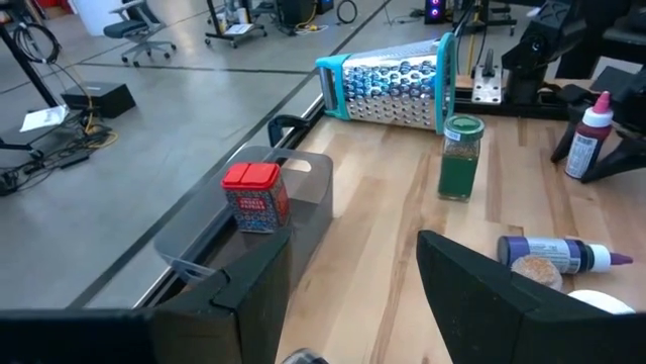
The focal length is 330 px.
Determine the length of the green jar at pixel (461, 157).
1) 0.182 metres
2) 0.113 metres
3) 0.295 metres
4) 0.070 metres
2) 0.113 metres
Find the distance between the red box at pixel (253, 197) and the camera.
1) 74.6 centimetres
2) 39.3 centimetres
2) 39.3 centimetres
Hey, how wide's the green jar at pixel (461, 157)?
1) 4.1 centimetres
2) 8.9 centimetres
1) 4.1 centimetres
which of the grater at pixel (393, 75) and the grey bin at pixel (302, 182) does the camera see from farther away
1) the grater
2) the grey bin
1) the grater
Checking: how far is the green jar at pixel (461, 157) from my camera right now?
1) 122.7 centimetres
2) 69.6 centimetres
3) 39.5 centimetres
3) 39.5 centimetres
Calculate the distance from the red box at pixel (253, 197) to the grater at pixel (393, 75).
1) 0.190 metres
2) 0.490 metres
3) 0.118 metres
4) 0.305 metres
4) 0.305 metres
